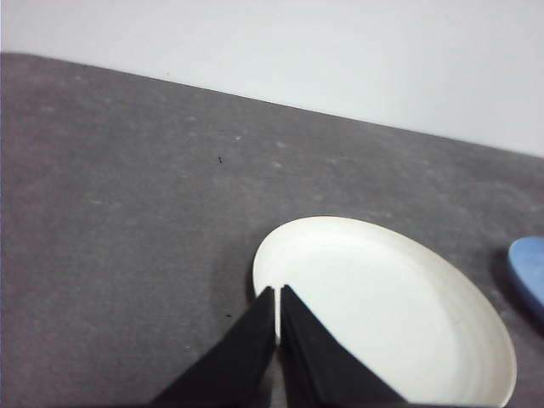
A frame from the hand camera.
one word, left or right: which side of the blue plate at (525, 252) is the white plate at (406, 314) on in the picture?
left
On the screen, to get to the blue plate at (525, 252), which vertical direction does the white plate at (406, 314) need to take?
up
